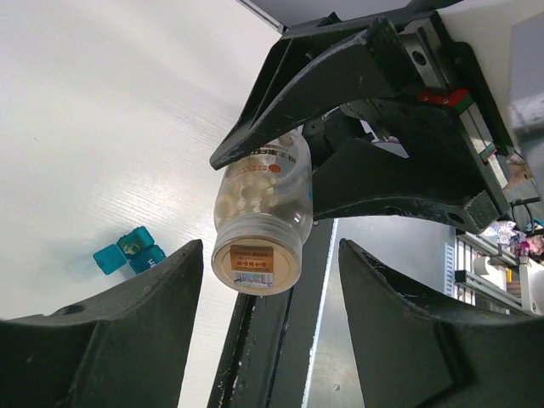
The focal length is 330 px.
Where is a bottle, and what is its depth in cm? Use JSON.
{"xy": [263, 214], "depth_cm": 14.7}
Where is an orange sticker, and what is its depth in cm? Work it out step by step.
Location: (246, 258)
Edge pixels: (230, 259), (273, 259)
Span in pixels = 273 - 230 = 43 px
Actual span ≈ 1.9 cm
Depth = focal length × actual span / span in pixels = 330 × 1.9 / 43 = 14.6 cm
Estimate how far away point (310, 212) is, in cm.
17.2
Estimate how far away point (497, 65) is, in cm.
10.0
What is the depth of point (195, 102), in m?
0.525
